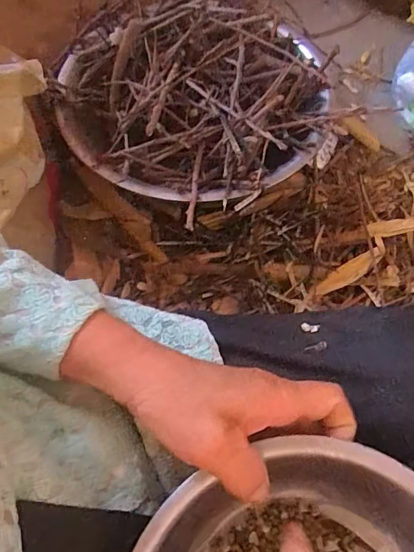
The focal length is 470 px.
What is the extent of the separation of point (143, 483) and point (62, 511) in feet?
0.18

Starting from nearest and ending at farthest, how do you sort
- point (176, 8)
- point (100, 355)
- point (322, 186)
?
point (100, 355)
point (176, 8)
point (322, 186)

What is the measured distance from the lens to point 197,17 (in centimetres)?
62.5

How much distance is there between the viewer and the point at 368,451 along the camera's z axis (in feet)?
0.87

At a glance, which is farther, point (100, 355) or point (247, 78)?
point (247, 78)

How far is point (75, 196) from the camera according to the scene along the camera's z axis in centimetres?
74.7

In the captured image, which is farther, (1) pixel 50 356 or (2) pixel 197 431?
(1) pixel 50 356

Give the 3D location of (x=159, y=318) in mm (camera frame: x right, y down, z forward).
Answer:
(-35, 31, 357)

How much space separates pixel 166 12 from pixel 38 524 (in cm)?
63.8

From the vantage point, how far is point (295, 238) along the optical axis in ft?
2.35

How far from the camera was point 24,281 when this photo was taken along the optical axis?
291 millimetres

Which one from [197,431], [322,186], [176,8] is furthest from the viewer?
[322,186]

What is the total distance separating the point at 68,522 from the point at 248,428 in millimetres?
106

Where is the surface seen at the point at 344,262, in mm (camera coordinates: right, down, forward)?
(211, -21, 705)

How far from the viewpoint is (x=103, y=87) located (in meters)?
0.68

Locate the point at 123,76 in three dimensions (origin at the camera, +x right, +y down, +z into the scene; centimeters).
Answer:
(-12.4, -29.7, 67.8)

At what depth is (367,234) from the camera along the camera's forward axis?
0.71 meters

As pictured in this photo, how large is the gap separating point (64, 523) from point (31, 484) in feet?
0.09

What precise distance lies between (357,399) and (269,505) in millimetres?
89

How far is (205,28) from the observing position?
640mm

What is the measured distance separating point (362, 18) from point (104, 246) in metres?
0.65

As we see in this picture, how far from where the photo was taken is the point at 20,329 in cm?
28.4

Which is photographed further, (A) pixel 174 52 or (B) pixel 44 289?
(A) pixel 174 52
